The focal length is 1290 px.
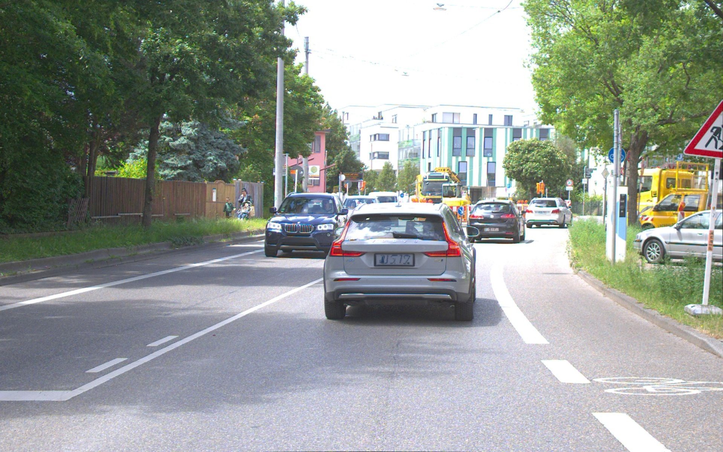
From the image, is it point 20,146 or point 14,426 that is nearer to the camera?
point 14,426

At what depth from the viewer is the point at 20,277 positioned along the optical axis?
21.9 m

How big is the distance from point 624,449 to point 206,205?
44423mm

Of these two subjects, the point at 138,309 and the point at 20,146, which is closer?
the point at 138,309

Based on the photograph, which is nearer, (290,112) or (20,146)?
(20,146)

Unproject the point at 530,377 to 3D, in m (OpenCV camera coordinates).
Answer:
(1.52, 1.37, 11.43)

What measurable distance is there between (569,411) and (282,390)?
2337 mm

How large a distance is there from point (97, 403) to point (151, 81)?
27.4 meters

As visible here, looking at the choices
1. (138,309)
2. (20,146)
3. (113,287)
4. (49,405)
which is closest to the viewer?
(49,405)

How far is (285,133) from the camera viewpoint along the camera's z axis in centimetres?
6526

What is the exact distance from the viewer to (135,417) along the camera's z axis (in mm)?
9046

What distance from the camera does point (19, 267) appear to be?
2308 centimetres

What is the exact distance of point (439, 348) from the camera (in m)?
13.3

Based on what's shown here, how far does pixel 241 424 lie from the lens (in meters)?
8.87

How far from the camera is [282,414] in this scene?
30.2ft

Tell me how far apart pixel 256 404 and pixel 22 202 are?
2738 centimetres

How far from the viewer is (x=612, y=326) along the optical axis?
15.9m

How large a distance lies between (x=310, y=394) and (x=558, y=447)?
264 cm

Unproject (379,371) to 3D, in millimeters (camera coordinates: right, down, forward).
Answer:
(177, 1330, 11540)

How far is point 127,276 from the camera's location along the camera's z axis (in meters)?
24.4

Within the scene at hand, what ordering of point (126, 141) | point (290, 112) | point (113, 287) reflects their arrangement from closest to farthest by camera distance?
point (113, 287) → point (126, 141) → point (290, 112)

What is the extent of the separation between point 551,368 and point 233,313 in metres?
6.36

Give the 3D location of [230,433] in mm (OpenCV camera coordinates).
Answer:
(-840, 1380, 8451)
